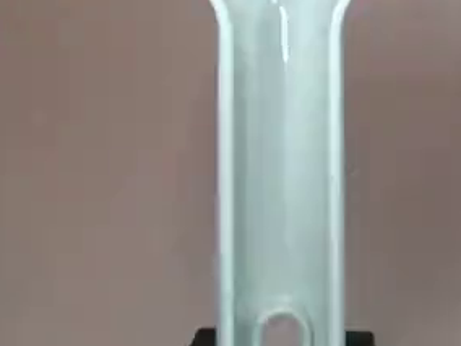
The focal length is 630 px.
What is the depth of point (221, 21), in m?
0.152
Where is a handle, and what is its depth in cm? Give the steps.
Pixel: (280, 109)
Edges: (219, 255), (341, 255)
Size in the image = 341 − 219 = 122 px
Real size ≈ 2.8 cm
Distance from the camera = focal length × real size ÷ size in the image = 630 × 2.8 ÷ 122 = 14.5 cm
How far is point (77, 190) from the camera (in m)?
0.572
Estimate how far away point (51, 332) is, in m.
0.585
